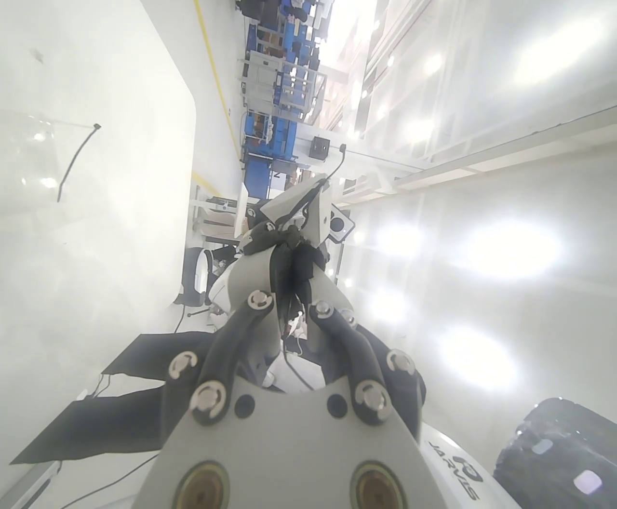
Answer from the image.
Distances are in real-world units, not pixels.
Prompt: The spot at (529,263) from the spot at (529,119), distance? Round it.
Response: About 10 ft

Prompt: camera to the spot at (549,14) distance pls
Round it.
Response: About 14 ft

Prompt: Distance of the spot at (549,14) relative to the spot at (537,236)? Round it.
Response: About 15 ft

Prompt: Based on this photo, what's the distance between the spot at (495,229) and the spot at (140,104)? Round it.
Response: About 22 ft

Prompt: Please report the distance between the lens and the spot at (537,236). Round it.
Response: About 14 ft

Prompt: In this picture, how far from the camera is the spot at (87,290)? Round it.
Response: About 1 ft

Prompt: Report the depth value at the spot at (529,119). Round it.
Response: About 15 ft

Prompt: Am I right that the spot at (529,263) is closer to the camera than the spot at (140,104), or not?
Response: No

